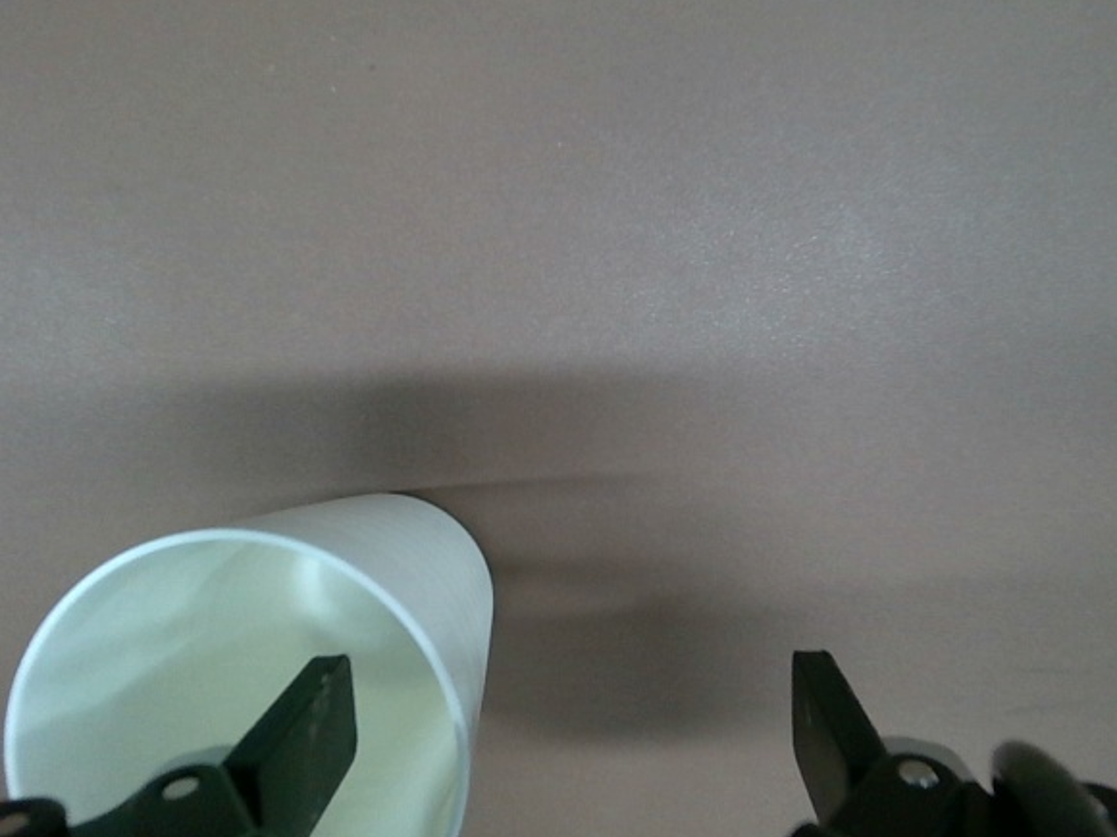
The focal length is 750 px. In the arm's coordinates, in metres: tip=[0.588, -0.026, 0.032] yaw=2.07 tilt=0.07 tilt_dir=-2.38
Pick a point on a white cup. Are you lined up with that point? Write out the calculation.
White cup: pixel (156, 662)
Where the gripper would land: (581, 605)
Offset right in the picture ≈ -0.080 m
Offset up in the picture ≈ 0.008 m, after correcting for the viewing angle (in raw pixels, the point is below the landing spot)
Picture right, in the arm's axes = (cos(yaw), sin(yaw)) = (cos(2.07), sin(2.07)) = (-0.479, 0.878)
Picture up, in the arm's axes = (-sin(yaw), cos(yaw)) = (-0.878, -0.479)
Move = offset right × picture right + offset up × picture up = -0.080 × (-0.479, 0.878) + 0.008 × (-0.878, -0.479) = (0.031, -0.074) m
Target = tip + move = (0.588, -0.026) + (0.031, -0.074) = (0.619, -0.100) m
Distance to move = √(0.031² + (-0.074)²) = 0.080 m
Lined up (within 0.02 m)? 0.080 ≥ 0.02, so no
